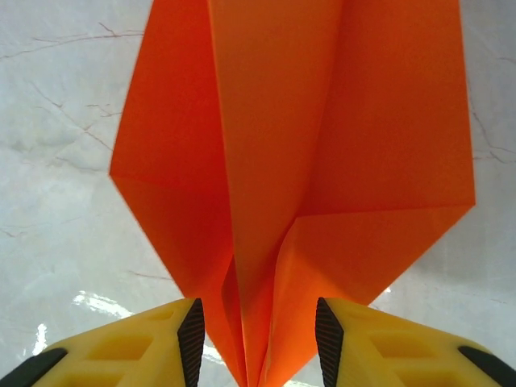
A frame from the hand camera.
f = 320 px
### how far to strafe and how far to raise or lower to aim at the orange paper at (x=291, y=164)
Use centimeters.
1.0 cm to the right, then 3.6 cm up.

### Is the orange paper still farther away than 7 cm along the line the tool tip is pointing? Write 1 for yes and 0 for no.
0

